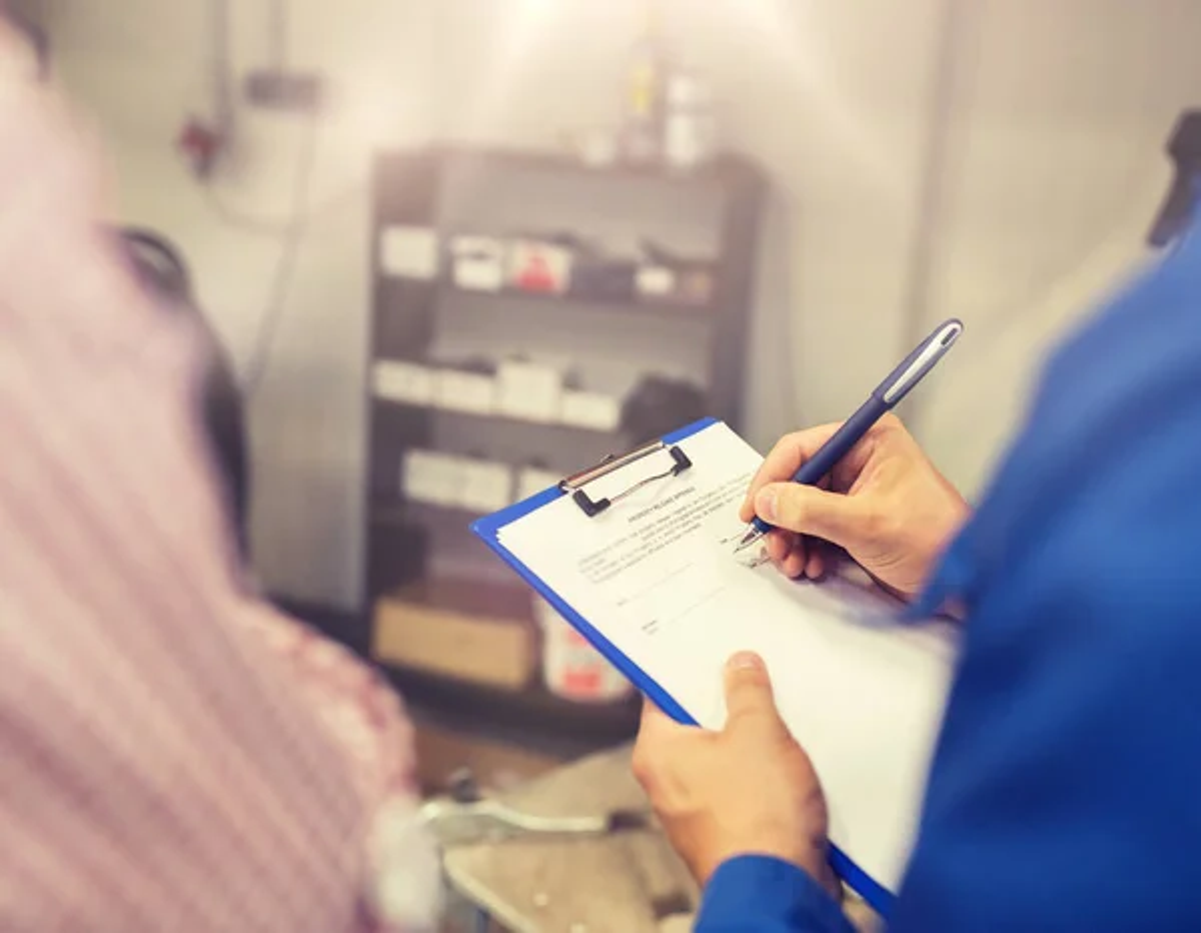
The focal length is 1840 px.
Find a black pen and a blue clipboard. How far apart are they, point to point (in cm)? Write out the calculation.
Black pen: at (869, 413), depth ≈ 96.8 cm
Blue clipboard: at (635, 671), depth ≈ 88.4 cm
Offset across the image ≈ 17.7 cm
Depth offset = 96.8 − 88.4 = 8.4 cm
Distance = √(offset across the image² + depth offset²) = √(17.7² + 8.4²) = 19.6 cm
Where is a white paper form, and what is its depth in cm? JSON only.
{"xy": [765, 613], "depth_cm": 93.6}
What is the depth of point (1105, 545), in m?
0.539
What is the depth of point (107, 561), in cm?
96.2
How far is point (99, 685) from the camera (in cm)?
95.7
